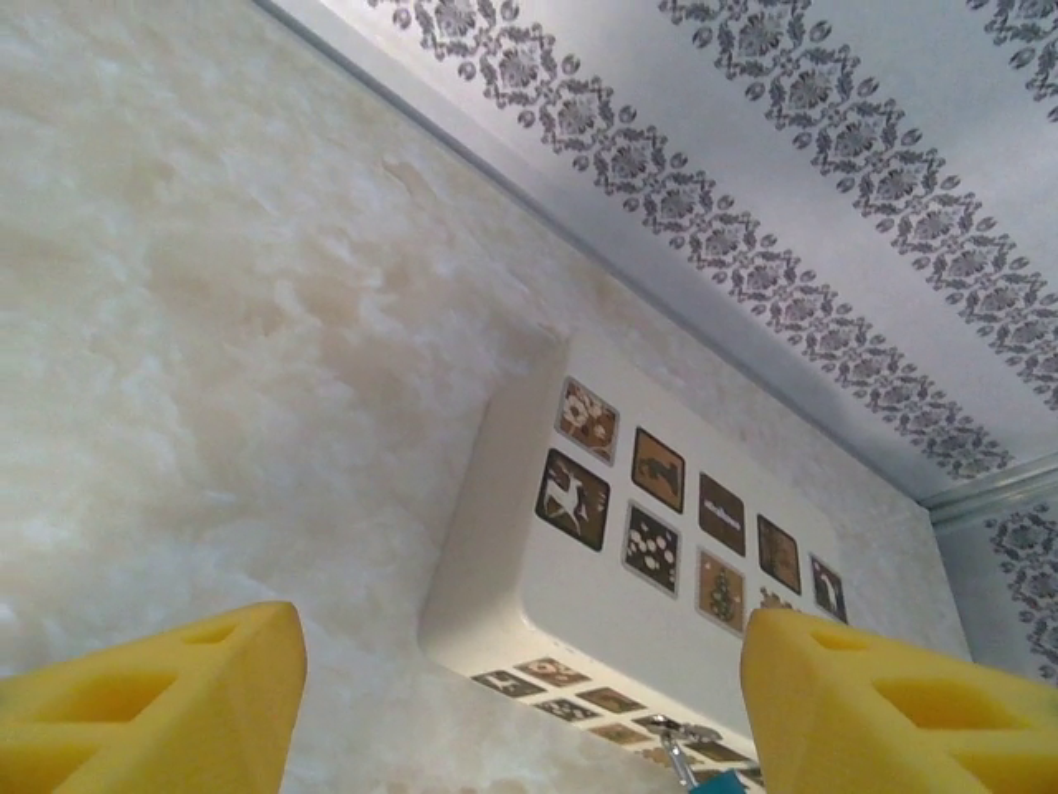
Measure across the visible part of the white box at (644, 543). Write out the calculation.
True size ≈ 18.8 cm
Opposite edges: (544, 707), (715, 430)
Size in the image = sqrt((715 - 544)^2 + (707 - 430)^2) = 326 px
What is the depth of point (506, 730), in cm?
32.1
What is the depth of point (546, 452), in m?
0.30
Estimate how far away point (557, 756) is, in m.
0.33
